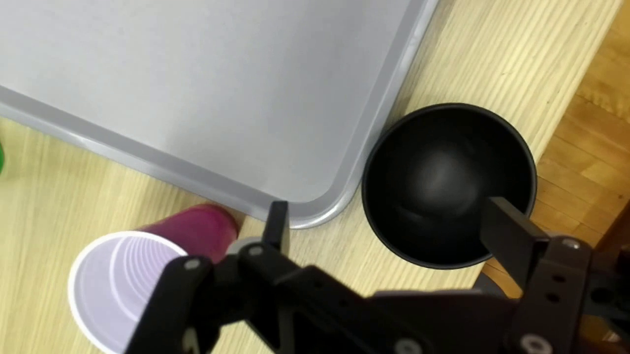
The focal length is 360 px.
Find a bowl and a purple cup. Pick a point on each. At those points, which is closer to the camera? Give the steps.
Bowl: at (446, 171), depth ≈ 30.7 cm
Purple cup: at (202, 228), depth ≈ 27.1 cm
Depths: 27.1 < 30.7
Answer: purple cup
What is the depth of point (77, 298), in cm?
22.8
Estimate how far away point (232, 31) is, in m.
0.299
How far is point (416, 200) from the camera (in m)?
0.314
